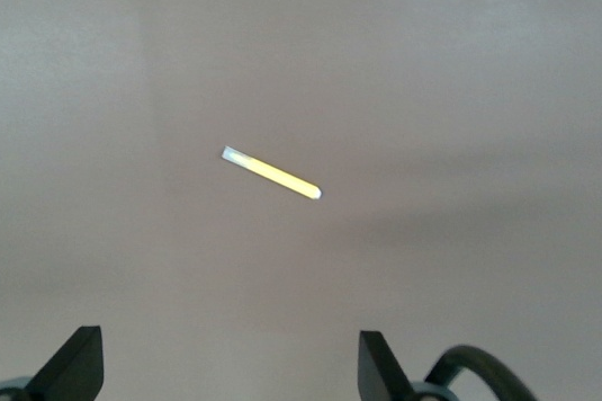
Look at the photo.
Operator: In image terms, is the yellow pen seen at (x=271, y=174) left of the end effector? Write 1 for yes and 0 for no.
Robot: 0
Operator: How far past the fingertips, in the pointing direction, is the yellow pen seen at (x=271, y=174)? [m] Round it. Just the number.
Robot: 0.39
